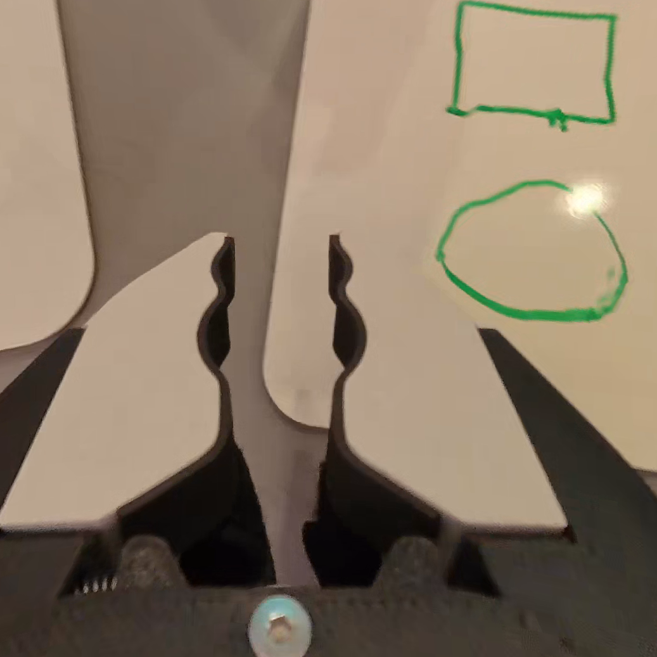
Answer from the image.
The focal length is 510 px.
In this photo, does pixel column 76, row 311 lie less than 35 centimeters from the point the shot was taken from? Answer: Yes.
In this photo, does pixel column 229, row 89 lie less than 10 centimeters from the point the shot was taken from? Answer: No.
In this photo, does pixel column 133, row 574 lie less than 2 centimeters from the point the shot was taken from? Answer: No.
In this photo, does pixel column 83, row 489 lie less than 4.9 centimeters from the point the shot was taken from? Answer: No.
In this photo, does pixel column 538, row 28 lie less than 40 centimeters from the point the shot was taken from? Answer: Yes.
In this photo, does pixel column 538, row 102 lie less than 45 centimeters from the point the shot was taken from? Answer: Yes.
